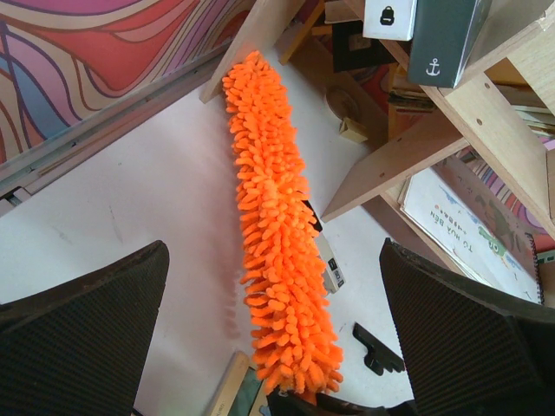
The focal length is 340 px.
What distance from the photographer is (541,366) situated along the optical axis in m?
0.06

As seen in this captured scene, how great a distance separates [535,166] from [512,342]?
41.9 centimetres

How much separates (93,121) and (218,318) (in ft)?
0.99

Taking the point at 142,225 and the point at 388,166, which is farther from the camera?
the point at 388,166

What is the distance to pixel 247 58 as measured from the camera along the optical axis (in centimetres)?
46.5

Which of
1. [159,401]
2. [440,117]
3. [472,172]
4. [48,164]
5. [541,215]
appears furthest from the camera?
[472,172]

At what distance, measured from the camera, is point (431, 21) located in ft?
0.86

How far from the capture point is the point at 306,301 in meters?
0.30

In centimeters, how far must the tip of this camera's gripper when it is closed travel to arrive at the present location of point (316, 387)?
17.8

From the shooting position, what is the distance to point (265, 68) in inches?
18.75

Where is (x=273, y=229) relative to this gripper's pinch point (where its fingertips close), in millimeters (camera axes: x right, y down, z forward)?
(-2, 3, 184)

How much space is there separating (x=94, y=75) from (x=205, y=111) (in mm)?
147

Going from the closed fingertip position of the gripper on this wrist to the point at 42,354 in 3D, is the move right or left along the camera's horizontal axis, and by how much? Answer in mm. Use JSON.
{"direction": "left", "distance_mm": 47}

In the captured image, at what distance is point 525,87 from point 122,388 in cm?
55.7

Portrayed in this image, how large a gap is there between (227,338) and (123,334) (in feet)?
0.97

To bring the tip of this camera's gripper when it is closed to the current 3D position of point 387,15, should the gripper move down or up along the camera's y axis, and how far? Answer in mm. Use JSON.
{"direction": "up", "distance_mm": 169}

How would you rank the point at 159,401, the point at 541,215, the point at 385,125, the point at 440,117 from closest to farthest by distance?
1. the point at 159,401
2. the point at 541,215
3. the point at 440,117
4. the point at 385,125

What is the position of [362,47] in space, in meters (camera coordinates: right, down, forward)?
(0.121, -0.230, 0.485)

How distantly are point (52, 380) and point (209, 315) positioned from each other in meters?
0.32

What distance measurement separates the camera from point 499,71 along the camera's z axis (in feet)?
1.50

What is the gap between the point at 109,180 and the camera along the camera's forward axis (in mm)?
378

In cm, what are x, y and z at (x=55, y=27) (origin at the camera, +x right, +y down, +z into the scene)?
(-18.8, -15.3, 28.6)

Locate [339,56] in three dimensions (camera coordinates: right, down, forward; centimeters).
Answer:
(9.1, -22.2, 49.9)

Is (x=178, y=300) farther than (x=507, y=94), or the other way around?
(x=507, y=94)

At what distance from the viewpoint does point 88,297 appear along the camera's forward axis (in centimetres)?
8.7

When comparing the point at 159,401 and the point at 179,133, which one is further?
the point at 179,133

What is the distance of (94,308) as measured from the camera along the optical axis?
0.09 meters
